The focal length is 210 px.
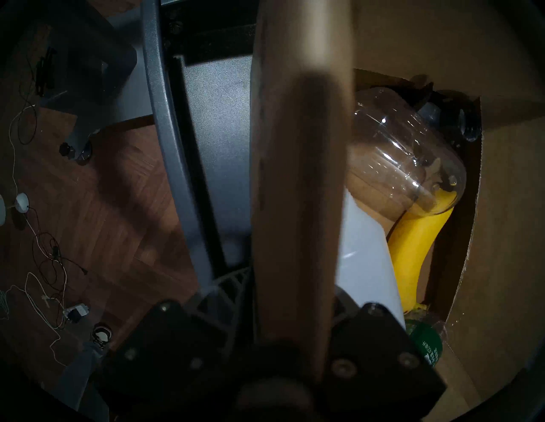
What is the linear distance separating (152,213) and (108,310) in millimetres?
693

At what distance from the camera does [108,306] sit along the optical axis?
1052 millimetres

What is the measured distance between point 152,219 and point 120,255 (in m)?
0.277

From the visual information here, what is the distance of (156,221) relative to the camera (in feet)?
3.240

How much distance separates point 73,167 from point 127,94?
483 millimetres

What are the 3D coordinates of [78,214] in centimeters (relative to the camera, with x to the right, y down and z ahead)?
(-98.7, 2.3, 92.4)

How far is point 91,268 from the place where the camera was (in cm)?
99.2

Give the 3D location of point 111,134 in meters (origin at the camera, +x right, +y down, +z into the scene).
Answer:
(-0.749, -0.356, 0.874)

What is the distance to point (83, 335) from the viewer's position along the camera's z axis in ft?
3.528

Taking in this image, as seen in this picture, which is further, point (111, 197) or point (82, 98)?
point (111, 197)

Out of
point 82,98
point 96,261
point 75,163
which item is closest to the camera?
point 82,98

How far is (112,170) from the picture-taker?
90.9cm

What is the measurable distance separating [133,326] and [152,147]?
104.3 centimetres

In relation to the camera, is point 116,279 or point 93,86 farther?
point 116,279

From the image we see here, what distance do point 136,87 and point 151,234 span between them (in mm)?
679

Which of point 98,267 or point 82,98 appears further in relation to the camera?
point 98,267

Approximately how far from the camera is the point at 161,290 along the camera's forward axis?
1068 mm

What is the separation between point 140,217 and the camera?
973mm

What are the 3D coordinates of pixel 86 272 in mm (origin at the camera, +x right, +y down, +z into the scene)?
(-1022, 348, 993)

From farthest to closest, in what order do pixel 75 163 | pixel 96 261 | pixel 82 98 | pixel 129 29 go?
pixel 96 261
pixel 75 163
pixel 129 29
pixel 82 98

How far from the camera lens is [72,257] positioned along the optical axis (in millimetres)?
966

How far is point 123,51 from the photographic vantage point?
2.101ft

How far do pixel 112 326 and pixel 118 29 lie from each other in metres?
1.603
